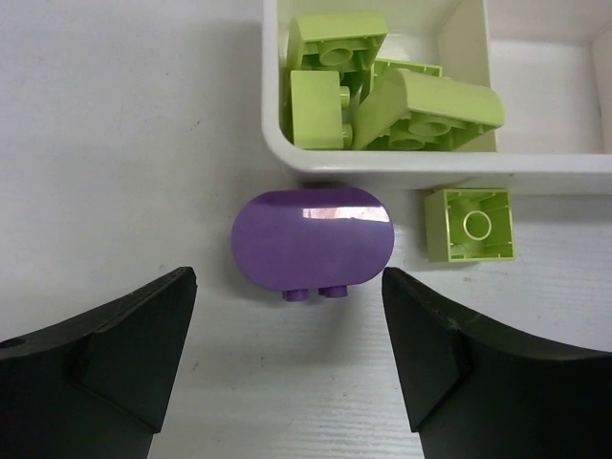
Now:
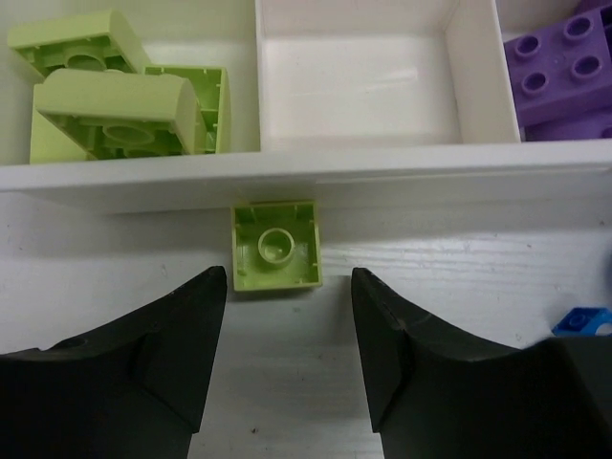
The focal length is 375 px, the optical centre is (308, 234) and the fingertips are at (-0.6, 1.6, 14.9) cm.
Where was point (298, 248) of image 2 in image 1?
[493, 228]
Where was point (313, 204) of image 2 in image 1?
[507, 191]
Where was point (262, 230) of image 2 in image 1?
[466, 212]
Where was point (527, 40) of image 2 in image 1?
out of view
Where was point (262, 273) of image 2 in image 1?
[466, 247]
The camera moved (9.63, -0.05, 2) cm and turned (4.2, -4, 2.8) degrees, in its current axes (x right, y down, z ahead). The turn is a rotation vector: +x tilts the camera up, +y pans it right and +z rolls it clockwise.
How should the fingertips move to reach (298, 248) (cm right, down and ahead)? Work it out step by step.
Same point in image 1: (493, 228)
Lens distortion: small
With the camera's turn undone = (493, 228) rotated by (-4.2, 4, -2.8) degrees = (527, 246)
Parallax in x = 527 − 298 = 229 px
Pixels from centre = 527 − 308 = 219 px
Depth = (focal length × move right − pixels from centre × move ahead) ÷ parallax = (375 × 9.63 − 219 × 2) ÷ 229 = (3611.25 − 438) ÷ 229 = 3173.25 ÷ 229 = 13.9 cm
Right of the camera = (x − centre x) × depth ÷ focal length = (298 − 308) × 13.9 ÷ 375 = -0.4 cm
Down from the camera = (y − centre y) × depth ÷ focal length = (248 − 234) × 13.9 ÷ 375 = 0.5 cm
Offset = (right, down, depth) − fingertips = (-0.4, 0.5, 13.9) − (-0.6, 1.6, 14.9) = (0.2, -1.1, -1.0) cm
If I closed now, would that point be between the fingertips? maybe
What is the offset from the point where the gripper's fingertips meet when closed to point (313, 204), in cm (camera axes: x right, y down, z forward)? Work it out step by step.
Same point in image 1: (507, 191)
Lens distortion: small
With the camera's turn undone = (507, 191) rotated by (-4.2, 4, -2.8) degrees = (539, 207)
Parallax in x = 539 − 313 = 226 px
Pixels from centre = 539 − 308 = 231 px
Depth = (focal length × move right − pixels from centre × move ahead) ÷ parallax = (375 × 9.63 − 231 × 2) ÷ 226 = (3611.25 − 462) ÷ 226 = 3149.25 ÷ 226 = 13.9 cm
Right of the camera = (x − centre x) × depth ÷ focal length = (313 − 308) × 13.9 ÷ 375 = 0.2 cm
Down from the camera = (y − centre y) × depth ÷ focal length = (204 − 234) × 13.9 ÷ 375 = -1.1 cm
Offset = (right, down, depth) − fingertips = (0.2, -1.1, 13.9) − (-0.6, 1.6, 14.9) = (0.8, -2.7, -1.0) cm
If I closed now, would that point be between the fingertips? no
